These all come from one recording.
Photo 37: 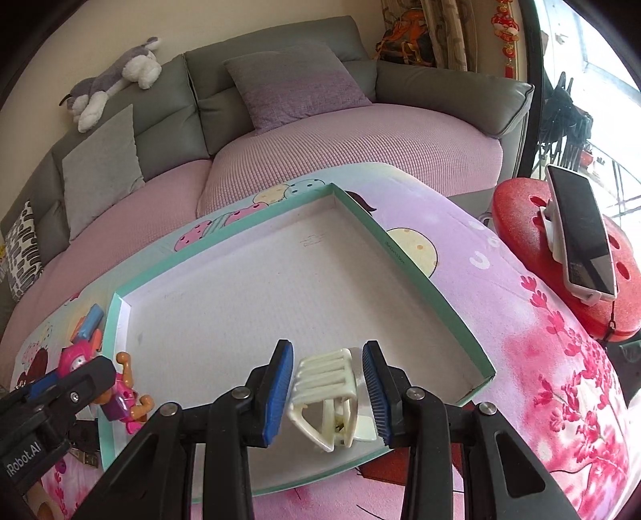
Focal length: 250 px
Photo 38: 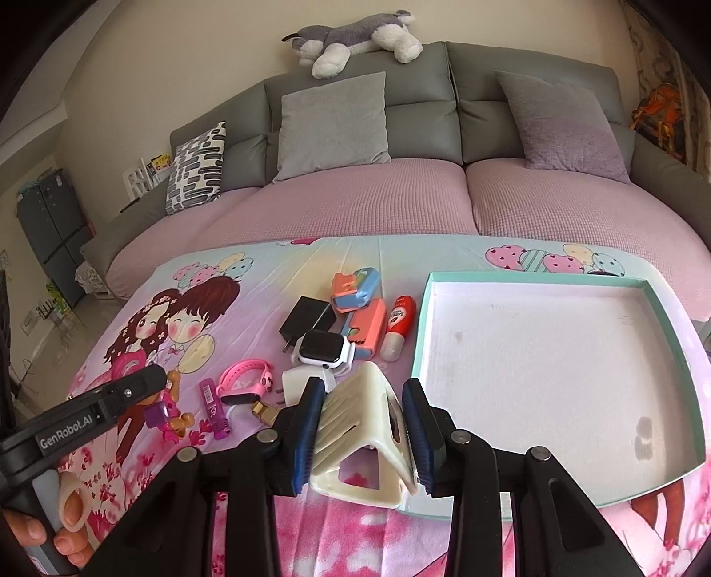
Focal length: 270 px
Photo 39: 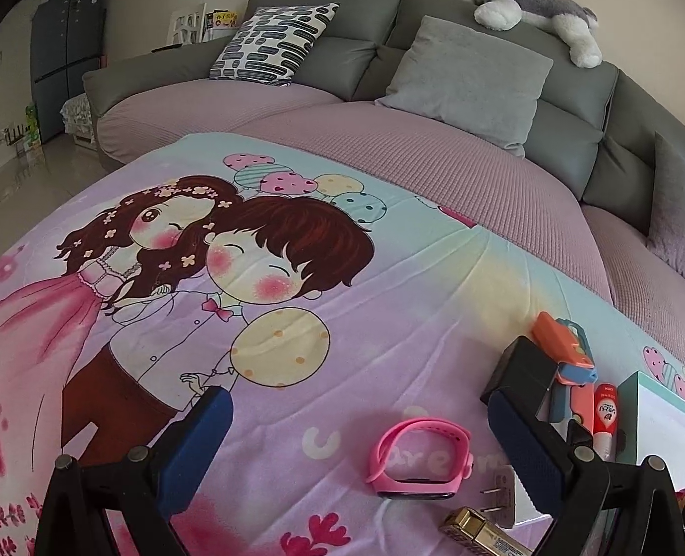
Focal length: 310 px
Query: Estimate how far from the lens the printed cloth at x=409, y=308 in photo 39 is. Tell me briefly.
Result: The depth is 9.0 inches.
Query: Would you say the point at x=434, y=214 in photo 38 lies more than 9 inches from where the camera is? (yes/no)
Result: yes
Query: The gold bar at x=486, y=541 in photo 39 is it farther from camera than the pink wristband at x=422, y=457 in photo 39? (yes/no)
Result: no
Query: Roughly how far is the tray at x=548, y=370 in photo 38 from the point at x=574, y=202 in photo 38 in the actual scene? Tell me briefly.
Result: It's about 17.5 inches.
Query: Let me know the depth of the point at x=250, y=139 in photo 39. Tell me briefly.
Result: 17.4 inches.
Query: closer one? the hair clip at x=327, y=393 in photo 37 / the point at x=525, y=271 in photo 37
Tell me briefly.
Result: The nearer one is the hair clip at x=327, y=393 in photo 37.
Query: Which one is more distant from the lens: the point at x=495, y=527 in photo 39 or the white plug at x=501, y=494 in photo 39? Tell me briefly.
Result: The farther one is the white plug at x=501, y=494 in photo 39.
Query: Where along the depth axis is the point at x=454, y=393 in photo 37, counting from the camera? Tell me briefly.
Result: The depth is 5.1 inches.
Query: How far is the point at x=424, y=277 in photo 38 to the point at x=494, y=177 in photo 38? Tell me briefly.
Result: ~18.9 inches
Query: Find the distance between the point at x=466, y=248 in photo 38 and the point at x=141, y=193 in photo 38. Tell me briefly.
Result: Just about 80.4 inches.
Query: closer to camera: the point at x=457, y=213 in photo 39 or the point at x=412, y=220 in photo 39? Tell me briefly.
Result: Closer: the point at x=412, y=220 in photo 39
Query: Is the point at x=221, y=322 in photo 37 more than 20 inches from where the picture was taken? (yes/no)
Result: no
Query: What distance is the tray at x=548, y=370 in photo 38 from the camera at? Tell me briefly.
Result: Roughly 7.9 inches from the viewpoint.
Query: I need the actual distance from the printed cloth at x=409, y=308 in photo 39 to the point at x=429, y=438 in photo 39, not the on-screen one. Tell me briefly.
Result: 3.9 inches
